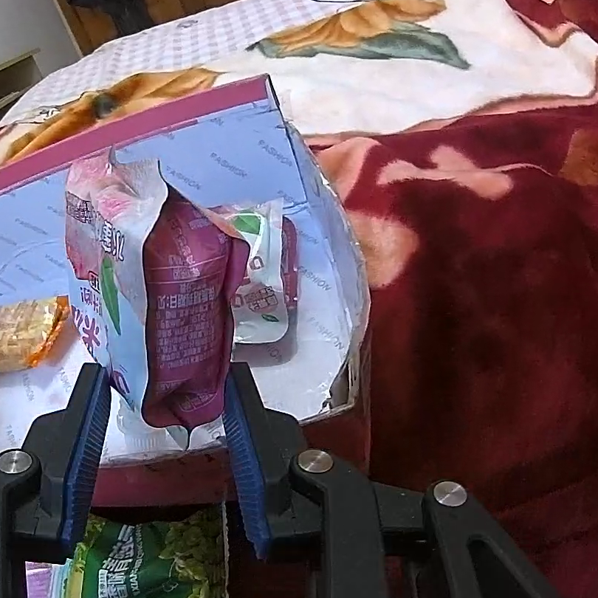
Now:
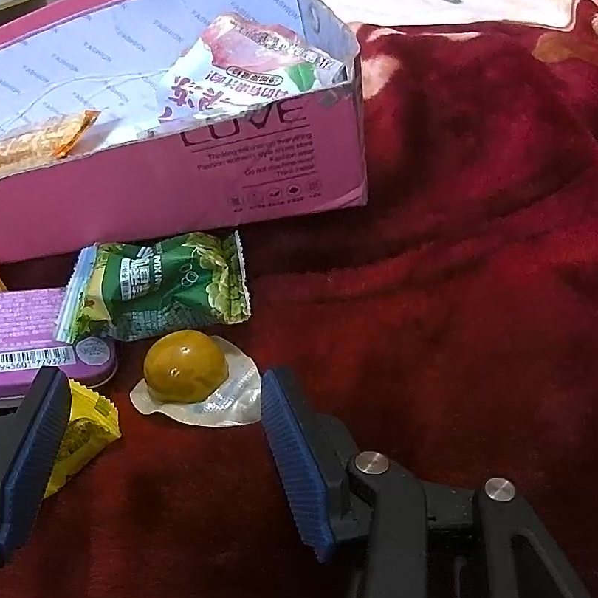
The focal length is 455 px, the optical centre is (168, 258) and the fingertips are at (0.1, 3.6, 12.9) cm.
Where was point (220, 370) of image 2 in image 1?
out of view
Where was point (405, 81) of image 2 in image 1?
[424, 270]
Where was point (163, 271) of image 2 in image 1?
[140, 587]
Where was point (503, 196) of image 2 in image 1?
[528, 476]
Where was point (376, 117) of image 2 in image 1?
[387, 327]
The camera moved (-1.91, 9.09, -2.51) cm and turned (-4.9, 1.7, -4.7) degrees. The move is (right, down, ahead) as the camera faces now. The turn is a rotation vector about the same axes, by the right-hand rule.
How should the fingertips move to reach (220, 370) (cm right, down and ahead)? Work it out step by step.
Match in image 1: out of view, so can't triangulate
Estimated depth: about 13.2 cm
Right of the camera = (x - centre x) * depth / focal length = (220 - 168) * 13.2 / 455 = 1.5 cm
Down from the camera = (y - centre y) * depth / focal length = (370 - 258) * 13.2 / 455 = 3.2 cm
From the fingertips = (right, down, depth) - fingertips = (1.5, 3.2, 13.2) - (0.1, 3.6, 12.9) = (1.4, -0.4, 0.3) cm
Between the fingers? yes
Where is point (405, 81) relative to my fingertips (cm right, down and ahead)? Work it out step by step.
Match in image 1: (424, 270)
Lens distortion: too large to triangulate
Estimated depth: about 19.9 cm
Right of the camera: about 12.2 cm
Down from the camera: about -9.2 cm
From the fingertips = (right, down, depth) - fingertips = (12.2, -9.2, 19.9) - (0.1, 3.6, 12.9) = (12.1, -12.8, 7.0) cm
Between the fingers? no
